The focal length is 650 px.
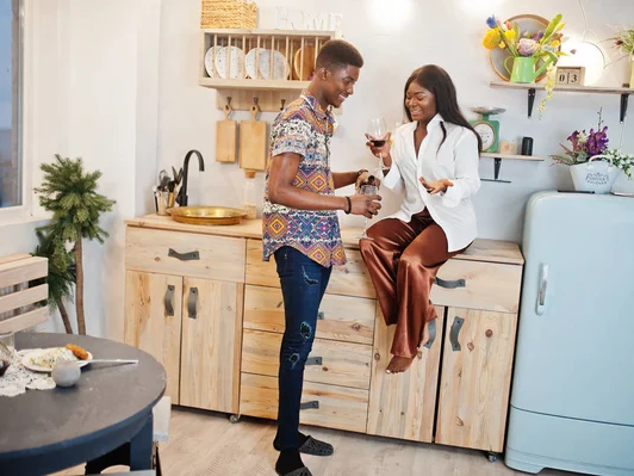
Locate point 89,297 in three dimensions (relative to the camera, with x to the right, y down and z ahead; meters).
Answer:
(-1.22, 0.32, 3.53)

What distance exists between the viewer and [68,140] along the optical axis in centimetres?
346

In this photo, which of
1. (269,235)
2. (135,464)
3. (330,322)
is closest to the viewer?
(135,464)

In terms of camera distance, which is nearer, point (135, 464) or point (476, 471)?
point (135, 464)

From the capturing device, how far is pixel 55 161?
3.38 metres

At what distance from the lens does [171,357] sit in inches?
125

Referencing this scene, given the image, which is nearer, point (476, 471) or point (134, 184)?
point (476, 471)

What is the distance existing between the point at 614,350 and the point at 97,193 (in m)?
2.54

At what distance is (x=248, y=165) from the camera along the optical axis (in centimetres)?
345

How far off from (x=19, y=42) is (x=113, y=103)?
0.51 m

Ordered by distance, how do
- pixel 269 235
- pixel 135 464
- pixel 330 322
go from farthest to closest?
pixel 330 322
pixel 269 235
pixel 135 464

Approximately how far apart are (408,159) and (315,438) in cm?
134

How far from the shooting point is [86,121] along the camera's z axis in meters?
3.43

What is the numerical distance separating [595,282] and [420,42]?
1429 millimetres

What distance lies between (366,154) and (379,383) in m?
1.17

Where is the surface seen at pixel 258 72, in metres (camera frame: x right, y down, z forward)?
(-0.29, -0.81, 3.21)

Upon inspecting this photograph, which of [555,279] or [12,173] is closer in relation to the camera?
[555,279]

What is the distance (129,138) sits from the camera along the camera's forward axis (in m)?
3.38

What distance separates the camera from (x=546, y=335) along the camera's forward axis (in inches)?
108

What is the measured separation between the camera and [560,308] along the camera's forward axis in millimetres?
2724

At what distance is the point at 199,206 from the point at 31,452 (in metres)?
2.22

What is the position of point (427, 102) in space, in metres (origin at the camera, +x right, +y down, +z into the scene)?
(0.47, -0.59, 2.80)

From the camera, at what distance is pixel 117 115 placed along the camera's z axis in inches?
133
